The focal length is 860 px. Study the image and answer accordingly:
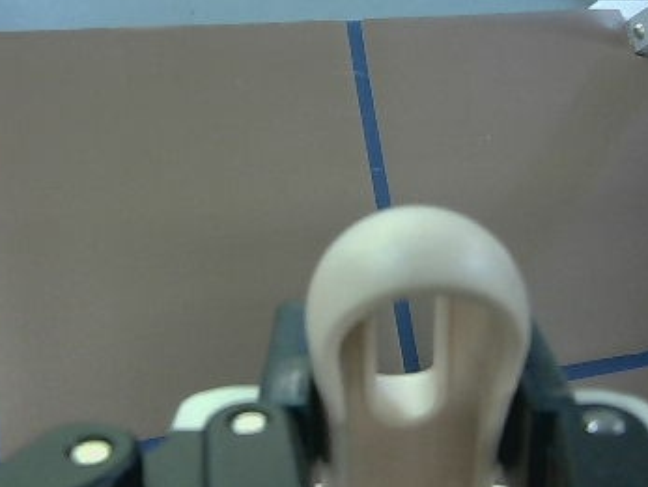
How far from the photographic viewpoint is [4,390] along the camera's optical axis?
0.451 meters

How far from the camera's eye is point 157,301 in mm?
481

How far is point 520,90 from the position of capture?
57.3 cm

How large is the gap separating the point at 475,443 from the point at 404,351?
363 mm

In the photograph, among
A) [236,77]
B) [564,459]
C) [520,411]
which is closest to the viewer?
[564,459]

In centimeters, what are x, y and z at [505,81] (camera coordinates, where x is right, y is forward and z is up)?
(12.2, 57.2, 10.9)

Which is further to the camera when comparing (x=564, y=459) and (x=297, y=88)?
(x=297, y=88)

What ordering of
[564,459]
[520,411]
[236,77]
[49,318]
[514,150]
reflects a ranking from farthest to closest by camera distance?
[514,150]
[236,77]
[49,318]
[520,411]
[564,459]

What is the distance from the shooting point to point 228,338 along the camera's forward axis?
0.488 meters

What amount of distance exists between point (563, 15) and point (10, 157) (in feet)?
1.246

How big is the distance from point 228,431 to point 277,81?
17.18 inches

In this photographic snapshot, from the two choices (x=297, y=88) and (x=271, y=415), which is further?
(x=297, y=88)

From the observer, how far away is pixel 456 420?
0.478 feet

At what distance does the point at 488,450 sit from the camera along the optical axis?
139 millimetres

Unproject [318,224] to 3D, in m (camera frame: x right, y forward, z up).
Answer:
(-0.003, 0.515, 0.011)

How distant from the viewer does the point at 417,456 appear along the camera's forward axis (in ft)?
0.493

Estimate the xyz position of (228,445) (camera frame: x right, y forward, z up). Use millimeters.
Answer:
(-11, 105, -24)

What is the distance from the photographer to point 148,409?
1.537ft

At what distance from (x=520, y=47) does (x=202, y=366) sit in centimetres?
30.1

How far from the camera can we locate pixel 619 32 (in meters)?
0.607

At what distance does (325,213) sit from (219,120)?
0.084 m

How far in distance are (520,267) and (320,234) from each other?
0.432ft

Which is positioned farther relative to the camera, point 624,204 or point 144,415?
point 624,204
